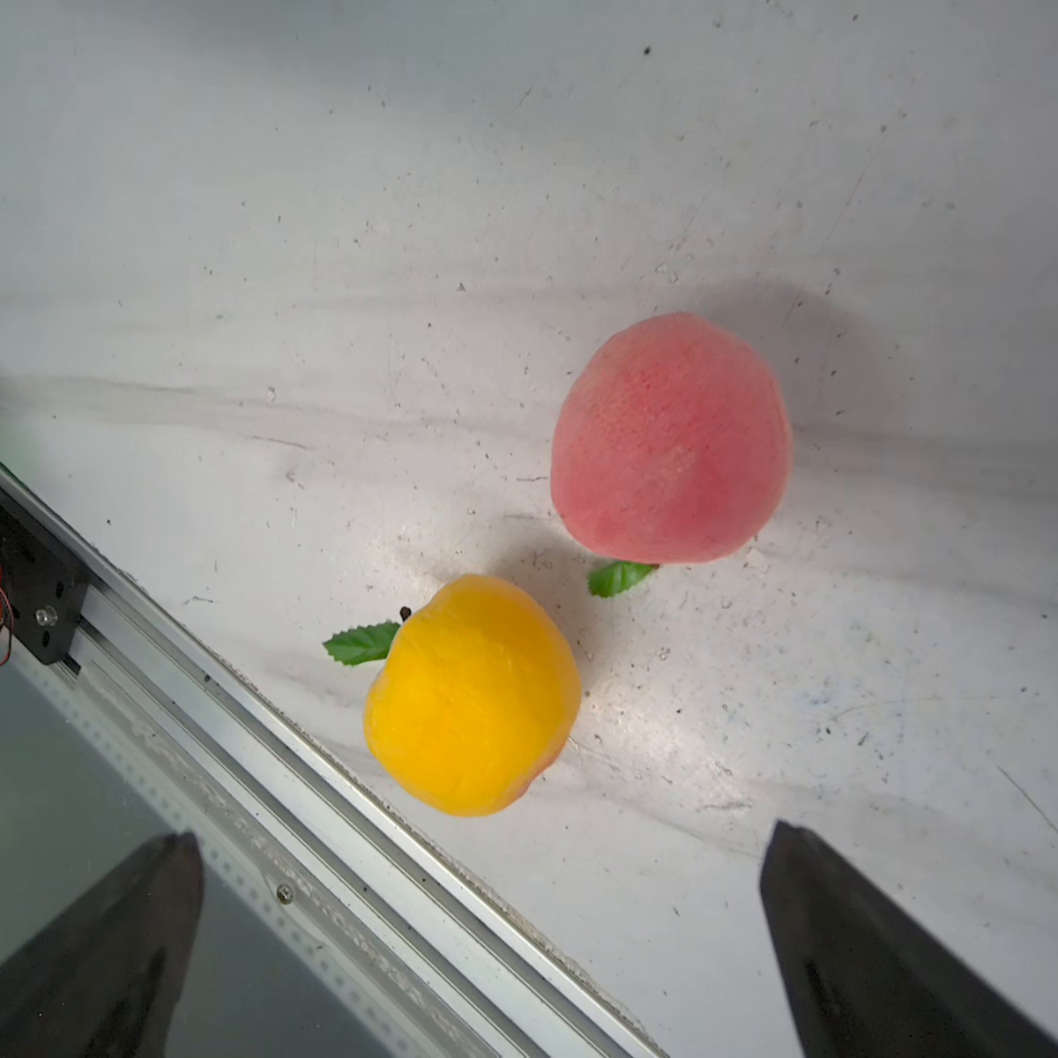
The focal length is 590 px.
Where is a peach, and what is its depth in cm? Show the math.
Location: (673, 438)
Edges: (671, 315), (671, 562)
Apparent size = 562 - 315 = 247 px
Real size ~ 6.7 cm
Depth = focal length * real size / apparent size = 590 * 6.7 / 247 = 16.0 cm
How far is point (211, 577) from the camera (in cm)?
32.2
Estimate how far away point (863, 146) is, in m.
0.19
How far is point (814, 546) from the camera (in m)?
0.21
